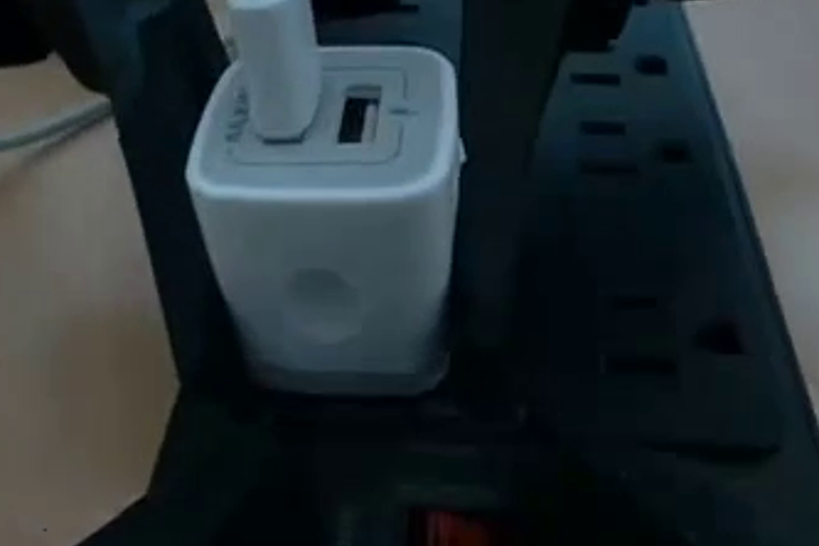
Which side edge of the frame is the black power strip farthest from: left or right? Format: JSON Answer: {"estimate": "left"}
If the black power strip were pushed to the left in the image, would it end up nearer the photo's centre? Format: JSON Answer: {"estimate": "yes"}
